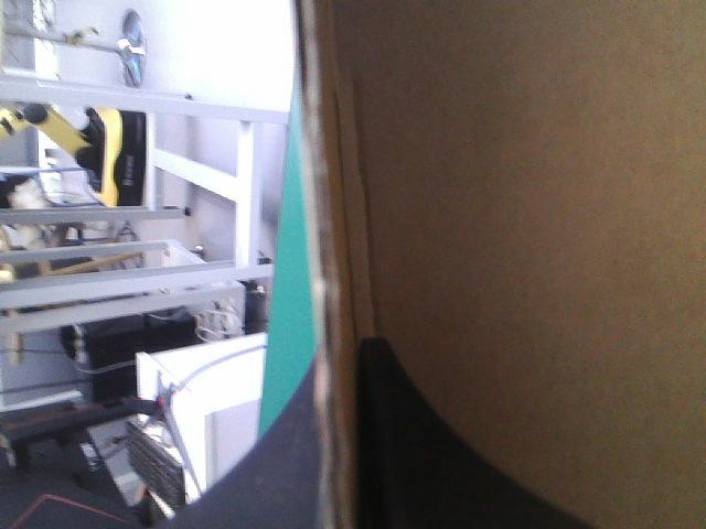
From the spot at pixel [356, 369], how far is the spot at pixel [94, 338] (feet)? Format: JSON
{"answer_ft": 9.5}
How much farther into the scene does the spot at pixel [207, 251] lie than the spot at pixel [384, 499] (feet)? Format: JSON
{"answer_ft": 7.7}
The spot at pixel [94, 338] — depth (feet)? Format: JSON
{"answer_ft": 8.8}
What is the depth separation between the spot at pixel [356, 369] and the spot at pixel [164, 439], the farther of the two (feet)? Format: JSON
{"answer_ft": 4.5}
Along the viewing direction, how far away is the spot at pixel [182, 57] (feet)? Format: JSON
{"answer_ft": 8.3}
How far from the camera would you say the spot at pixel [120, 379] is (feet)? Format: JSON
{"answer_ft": 9.2}
